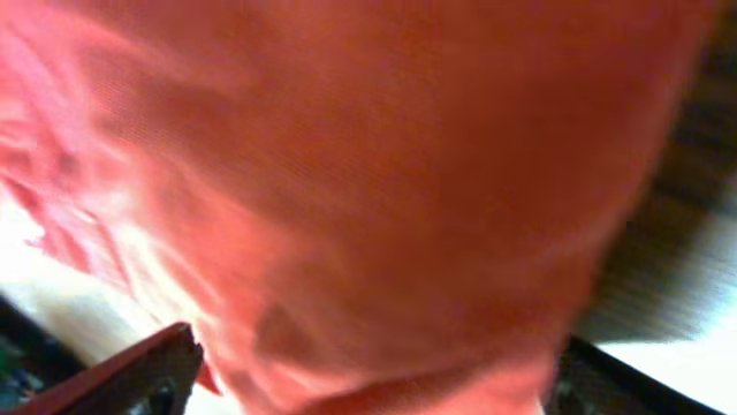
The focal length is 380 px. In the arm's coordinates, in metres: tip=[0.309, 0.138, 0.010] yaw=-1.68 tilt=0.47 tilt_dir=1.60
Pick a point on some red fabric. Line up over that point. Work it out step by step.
Red fabric: at (341, 173)
Where the gripper would land: (386, 310)
Offset right in the picture ≈ -0.014 m
Offset up in the picture ≈ 0.039 m
Picture right, in the arm's axes = (cos(yaw), sin(yaw)) = (cos(-1.68), sin(-1.68)) = (-0.109, -0.994)
Picture up, in the arm's axes = (-sin(yaw), cos(yaw)) = (0.994, -0.109)
Move = offset right × picture right + offset up × picture up = -0.014 × (-0.109, -0.994) + 0.039 × (0.994, -0.109) = (0.040, 0.010) m
Target = tip + move = (0.309, 0.138) + (0.040, 0.010) = (0.349, 0.148) m
Length of the move = √(0.040² + 0.010²) = 0.041 m
Already lined up (within 0.02 m)? 0.041 ≥ 0.02, so no
